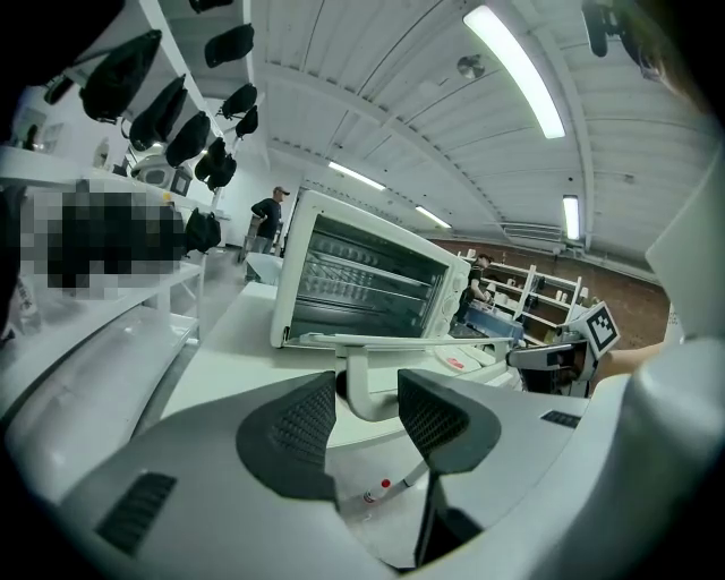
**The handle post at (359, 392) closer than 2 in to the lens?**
No.

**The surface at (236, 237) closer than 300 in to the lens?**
Yes.

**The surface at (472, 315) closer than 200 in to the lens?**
Yes.

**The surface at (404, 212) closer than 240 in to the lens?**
Yes.

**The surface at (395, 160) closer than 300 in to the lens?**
Yes.

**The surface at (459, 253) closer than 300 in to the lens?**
Yes.

